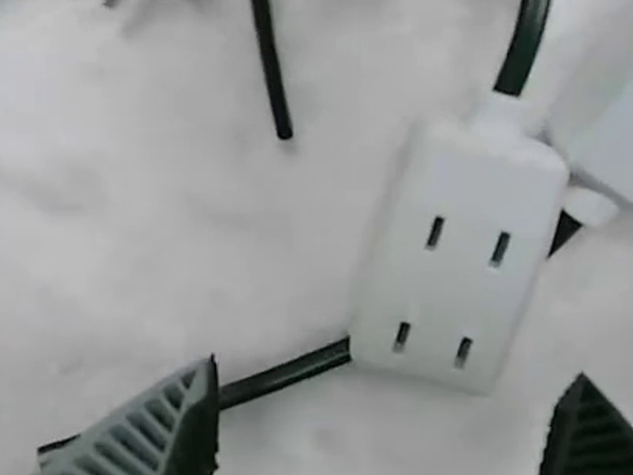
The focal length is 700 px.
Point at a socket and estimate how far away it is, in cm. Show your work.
Position in the image: (453, 262)
Endpoints: (410, 375), (506, 121)
Size in pixels = √((506 - 410)² + (375 - 121)²) = 272 px
Actual size ≈ 5.6 cm
Depth = focal length · actual size / size in pixels = 700 · 5.6 / 272 = 14.4 cm
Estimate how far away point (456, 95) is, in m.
0.141
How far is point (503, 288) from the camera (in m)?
0.141
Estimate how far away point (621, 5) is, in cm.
13.4
